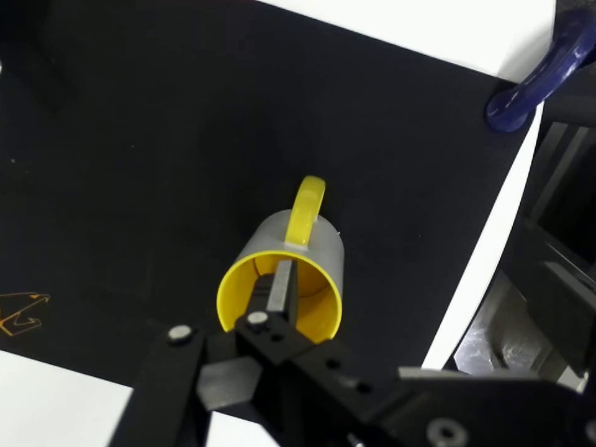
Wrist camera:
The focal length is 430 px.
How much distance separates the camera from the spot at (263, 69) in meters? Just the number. 0.326
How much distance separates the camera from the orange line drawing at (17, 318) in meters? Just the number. 0.426
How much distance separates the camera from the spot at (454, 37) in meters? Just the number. 0.303
